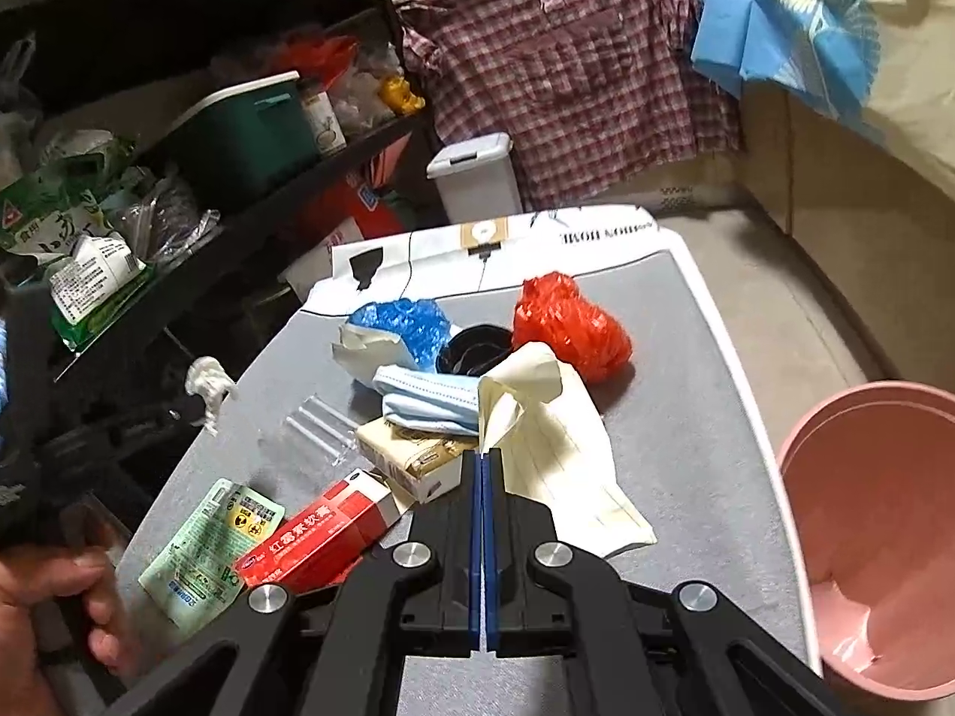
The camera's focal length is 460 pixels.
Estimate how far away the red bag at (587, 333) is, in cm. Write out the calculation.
True span ≈ 8.2 cm
Edges: (518, 301), (631, 354)
Span in pixels = √((631 − 518)² + (354 − 301)²) = 125 px
Distance = focal length × true span / span in pixels = 460 × 8.2 / 125 = 30.2 cm
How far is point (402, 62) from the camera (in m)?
1.018
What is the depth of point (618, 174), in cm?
113.3
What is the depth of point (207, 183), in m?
0.533
